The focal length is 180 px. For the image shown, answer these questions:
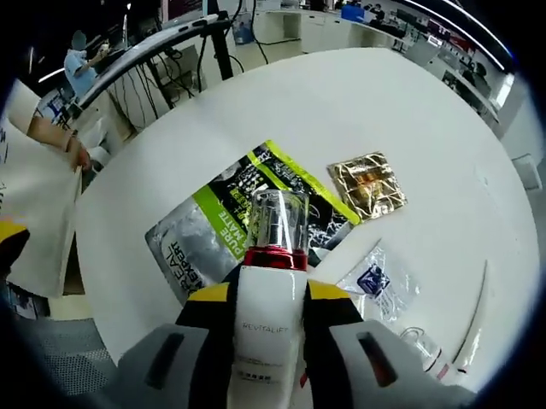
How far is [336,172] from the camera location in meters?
0.165

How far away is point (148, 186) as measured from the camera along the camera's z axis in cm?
17.6

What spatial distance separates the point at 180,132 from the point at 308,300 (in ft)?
0.801

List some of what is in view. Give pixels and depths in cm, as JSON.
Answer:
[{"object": "green sachet", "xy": [223, 223], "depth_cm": 14.5}, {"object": "white bottle", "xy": [266, 328], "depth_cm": 7.8}]

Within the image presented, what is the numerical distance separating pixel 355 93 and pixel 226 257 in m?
0.299

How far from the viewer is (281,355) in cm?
7.1

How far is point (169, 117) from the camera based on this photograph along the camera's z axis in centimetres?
23.6

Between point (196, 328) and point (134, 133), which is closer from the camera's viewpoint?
point (196, 328)

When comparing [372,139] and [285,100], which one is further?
[285,100]

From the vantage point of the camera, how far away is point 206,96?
9.89 inches

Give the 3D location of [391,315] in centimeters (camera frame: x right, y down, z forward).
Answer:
(9.9, 9.2, 10.5)

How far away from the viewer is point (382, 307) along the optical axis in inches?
4.29

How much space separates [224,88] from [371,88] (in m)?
0.266

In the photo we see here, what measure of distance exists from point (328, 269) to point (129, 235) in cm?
20.3

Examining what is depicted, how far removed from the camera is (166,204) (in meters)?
0.163

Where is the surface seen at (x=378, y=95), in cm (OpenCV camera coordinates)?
(18.6, -19.3, 23.5)

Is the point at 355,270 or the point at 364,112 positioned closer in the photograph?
the point at 355,270

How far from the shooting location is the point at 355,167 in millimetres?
164
